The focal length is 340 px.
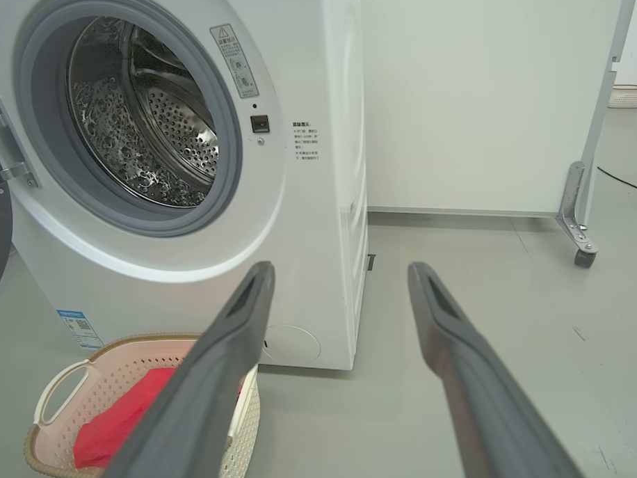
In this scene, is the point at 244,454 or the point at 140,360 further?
the point at 140,360

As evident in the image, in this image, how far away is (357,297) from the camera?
2.110 ft

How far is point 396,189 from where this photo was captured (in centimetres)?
101.3

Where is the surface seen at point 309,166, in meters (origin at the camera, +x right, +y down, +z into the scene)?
(-0.011, -0.086, 0.407)

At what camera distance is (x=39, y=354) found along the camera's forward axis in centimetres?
73.0

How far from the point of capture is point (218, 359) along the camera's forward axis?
0.227ft

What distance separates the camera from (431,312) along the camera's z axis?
0.276 feet

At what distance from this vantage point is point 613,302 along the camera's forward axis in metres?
0.72

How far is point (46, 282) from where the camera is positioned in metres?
0.60

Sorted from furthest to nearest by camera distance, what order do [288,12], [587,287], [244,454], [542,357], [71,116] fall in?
[587,287] > [542,357] > [71,116] > [244,454] > [288,12]

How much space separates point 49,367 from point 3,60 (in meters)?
0.58

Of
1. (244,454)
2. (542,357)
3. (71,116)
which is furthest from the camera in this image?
(542,357)

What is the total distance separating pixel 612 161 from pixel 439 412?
1.50 metres

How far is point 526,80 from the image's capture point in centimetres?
78.0

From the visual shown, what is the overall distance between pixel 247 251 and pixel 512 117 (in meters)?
0.74

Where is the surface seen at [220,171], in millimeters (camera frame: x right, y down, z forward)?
(-127, -87, 446)

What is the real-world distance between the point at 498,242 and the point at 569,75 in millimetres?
442

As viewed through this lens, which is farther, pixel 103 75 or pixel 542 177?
pixel 542 177

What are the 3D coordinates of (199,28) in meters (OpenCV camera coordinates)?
(-0.126, -0.224, 0.364)

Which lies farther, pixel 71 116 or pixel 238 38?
pixel 71 116

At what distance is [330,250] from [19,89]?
0.45 m

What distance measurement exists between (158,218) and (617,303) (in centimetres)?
93.2

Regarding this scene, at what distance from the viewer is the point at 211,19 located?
0.36 m
